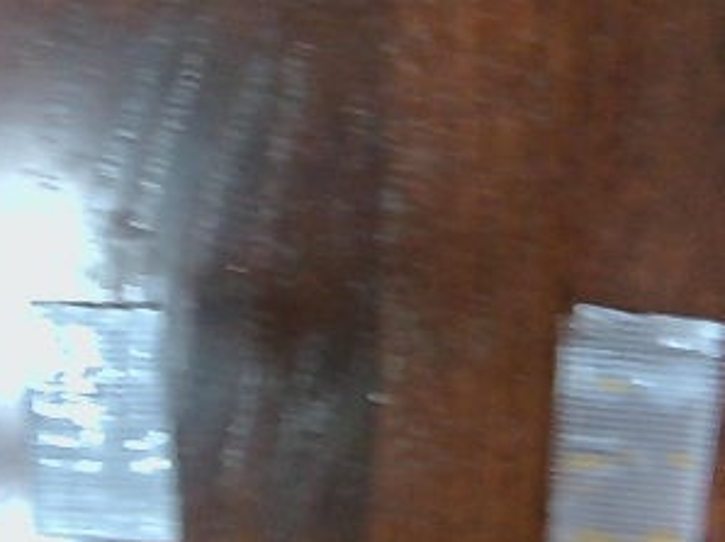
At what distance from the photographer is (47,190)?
0.243 meters

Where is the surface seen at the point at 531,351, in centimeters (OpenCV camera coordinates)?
(3.8, 1.8, 25.6)

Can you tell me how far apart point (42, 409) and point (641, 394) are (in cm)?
13.5

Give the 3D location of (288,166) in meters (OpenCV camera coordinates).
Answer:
(-0.016, -0.023, 0.246)

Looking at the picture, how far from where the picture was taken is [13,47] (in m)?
0.236

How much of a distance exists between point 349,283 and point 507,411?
47 millimetres

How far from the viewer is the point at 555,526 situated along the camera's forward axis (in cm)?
26.2

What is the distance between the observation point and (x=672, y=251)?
9.92 inches

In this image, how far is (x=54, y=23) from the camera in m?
0.236

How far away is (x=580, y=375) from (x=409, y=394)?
3.8 centimetres

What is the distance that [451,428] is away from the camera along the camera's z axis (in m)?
0.258

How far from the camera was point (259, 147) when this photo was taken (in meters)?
0.244

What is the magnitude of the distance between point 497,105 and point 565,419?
7.2 centimetres

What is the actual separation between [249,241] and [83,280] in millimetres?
38

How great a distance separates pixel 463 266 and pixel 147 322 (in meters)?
0.072

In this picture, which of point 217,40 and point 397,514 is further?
point 397,514

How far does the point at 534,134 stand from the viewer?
9.75 inches

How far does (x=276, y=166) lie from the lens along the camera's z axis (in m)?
0.245

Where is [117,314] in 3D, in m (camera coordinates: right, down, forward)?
(-0.055, 0.010, 0.249)
